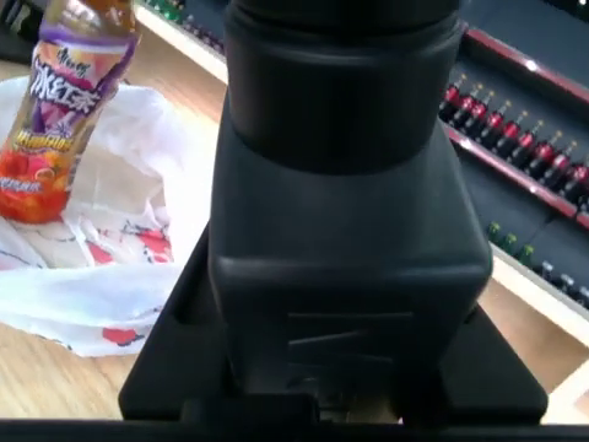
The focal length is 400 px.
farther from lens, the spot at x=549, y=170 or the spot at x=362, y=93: spot at x=549, y=170
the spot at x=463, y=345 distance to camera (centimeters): 7.9
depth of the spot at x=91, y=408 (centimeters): 23.3
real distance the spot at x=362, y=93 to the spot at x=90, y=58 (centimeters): 29.1
